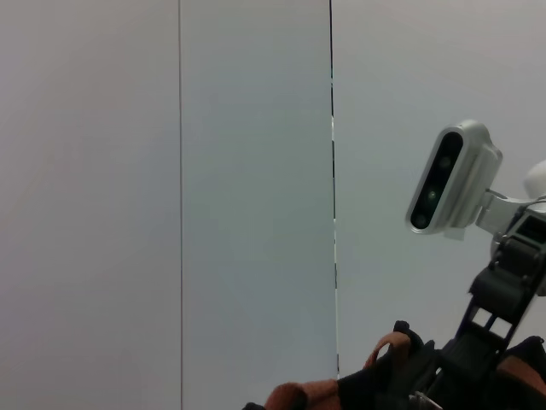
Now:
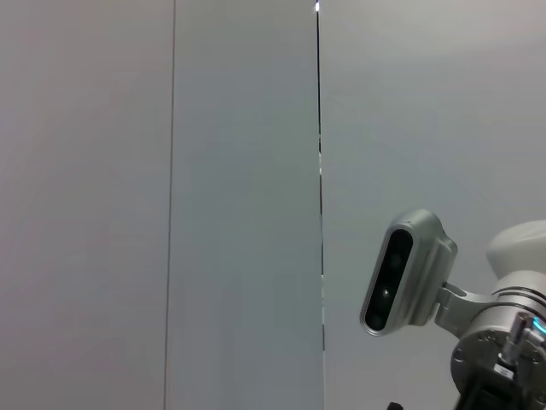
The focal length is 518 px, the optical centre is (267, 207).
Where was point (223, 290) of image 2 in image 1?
[239, 226]
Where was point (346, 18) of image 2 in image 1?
out of view
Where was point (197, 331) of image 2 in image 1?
[215, 266]
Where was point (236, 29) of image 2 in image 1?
out of view
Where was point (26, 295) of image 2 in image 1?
[46, 228]
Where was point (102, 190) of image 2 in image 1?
[115, 124]
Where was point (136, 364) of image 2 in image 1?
[157, 297]
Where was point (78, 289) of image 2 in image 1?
[96, 223]
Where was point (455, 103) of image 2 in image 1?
[478, 30]
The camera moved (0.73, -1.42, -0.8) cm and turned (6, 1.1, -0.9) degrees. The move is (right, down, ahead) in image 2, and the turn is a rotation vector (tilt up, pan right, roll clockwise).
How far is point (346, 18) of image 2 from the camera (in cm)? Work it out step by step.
Match in image 1: out of view, so can't triangulate
Depth by eye ≈ 88.9 cm
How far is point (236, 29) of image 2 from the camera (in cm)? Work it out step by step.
Match in image 1: out of view, so can't triangulate
Depth by eye ≈ 74.5 cm
